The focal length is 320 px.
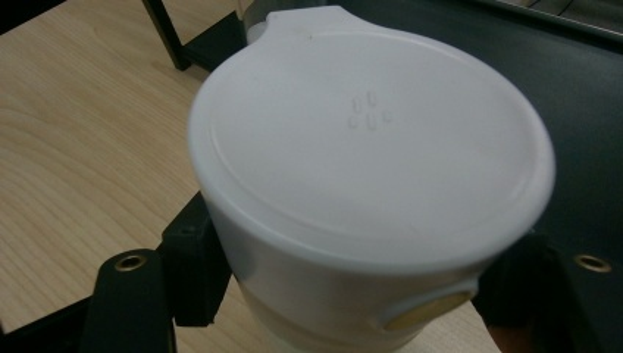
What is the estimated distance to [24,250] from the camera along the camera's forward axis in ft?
0.623

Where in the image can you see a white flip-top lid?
(368,155)

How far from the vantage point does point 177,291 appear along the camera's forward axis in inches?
2.78

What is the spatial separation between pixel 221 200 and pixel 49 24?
0.390m

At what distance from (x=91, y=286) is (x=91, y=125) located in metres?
0.127

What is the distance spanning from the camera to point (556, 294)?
0.204 feet

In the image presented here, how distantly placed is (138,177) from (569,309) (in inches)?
8.99

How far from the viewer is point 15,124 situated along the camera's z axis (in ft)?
0.806

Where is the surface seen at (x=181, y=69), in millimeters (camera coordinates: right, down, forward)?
(-110, -90, 270)

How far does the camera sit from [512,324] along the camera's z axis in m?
0.072

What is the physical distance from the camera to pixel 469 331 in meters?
0.158

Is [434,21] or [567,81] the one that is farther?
[434,21]

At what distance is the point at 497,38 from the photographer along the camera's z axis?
25.8cm

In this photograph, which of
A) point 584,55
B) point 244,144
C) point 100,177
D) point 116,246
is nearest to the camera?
point 244,144

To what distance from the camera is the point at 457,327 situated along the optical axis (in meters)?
0.159

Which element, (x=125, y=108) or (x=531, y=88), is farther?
(x=125, y=108)

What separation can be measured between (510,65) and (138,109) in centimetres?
28.8

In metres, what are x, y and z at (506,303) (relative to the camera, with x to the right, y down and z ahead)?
(0.043, 0.028, 0.070)
